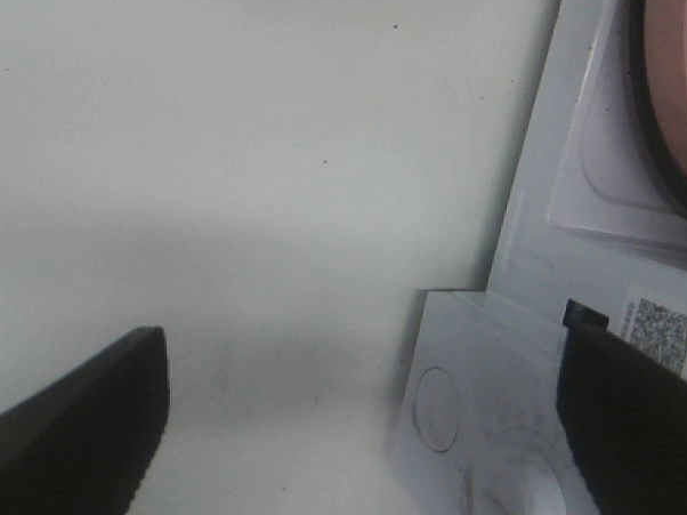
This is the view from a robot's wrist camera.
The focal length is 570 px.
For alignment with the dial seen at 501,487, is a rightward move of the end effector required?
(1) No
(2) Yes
2
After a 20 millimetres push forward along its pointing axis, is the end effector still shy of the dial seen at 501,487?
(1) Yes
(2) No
1
